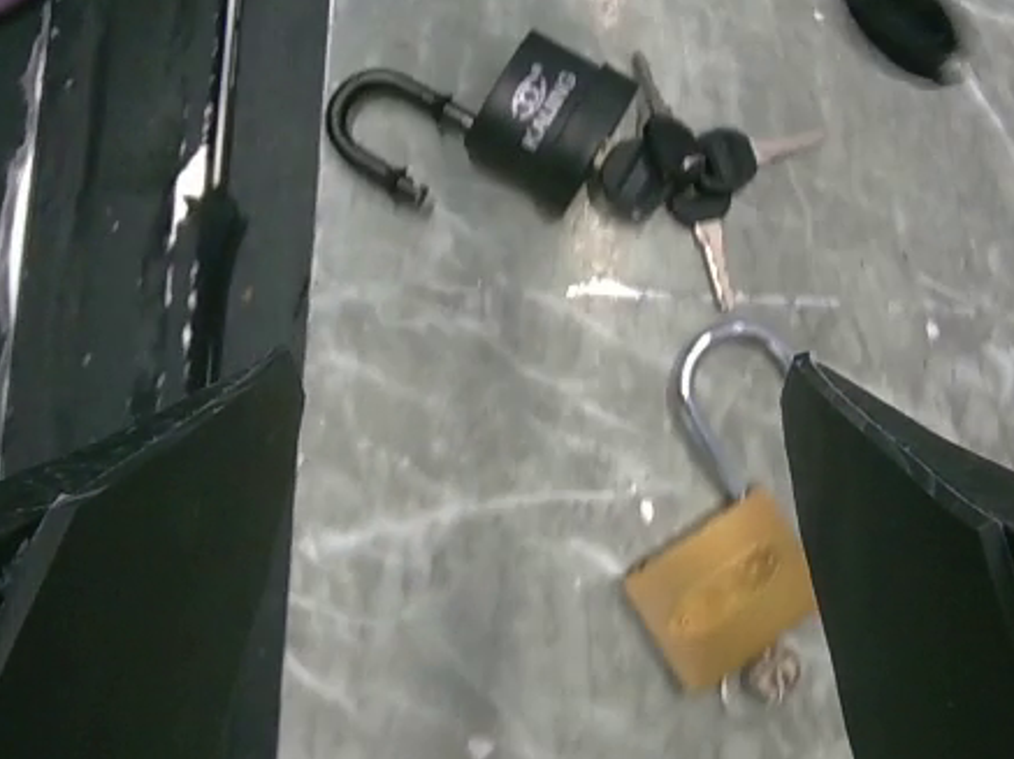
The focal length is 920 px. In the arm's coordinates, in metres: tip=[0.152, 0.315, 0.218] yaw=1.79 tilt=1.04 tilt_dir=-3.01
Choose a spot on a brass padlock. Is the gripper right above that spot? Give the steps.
Brass padlock: pixel (720, 586)
Spot straight below the gripper: (481, 405)
Offset right in the picture ~ 0.090 m
Offset up in the picture ~ -0.067 m
Picture right, in the arm's axes = (cos(yaw), sin(yaw)) = (cos(1.79), sin(1.79)) = (-0.217, 0.976)
Picture up, in the arm's axes = (-sin(yaw), cos(yaw)) = (-0.976, -0.217)
Move = offset right * picture right + offset up * picture up = 0.090 * (-0.217, 0.976) + (-0.067) * (-0.976, -0.217) = (0.046, 0.102) m
New position = tip + move = (0.152, 0.315) + (0.046, 0.102) = (0.198, 0.417) m
Length of the move = sqrt(0.046**2 + 0.102**2) = 0.112 m
Lined up (within 0.02 m)? 0.112 >= 0.02, so no
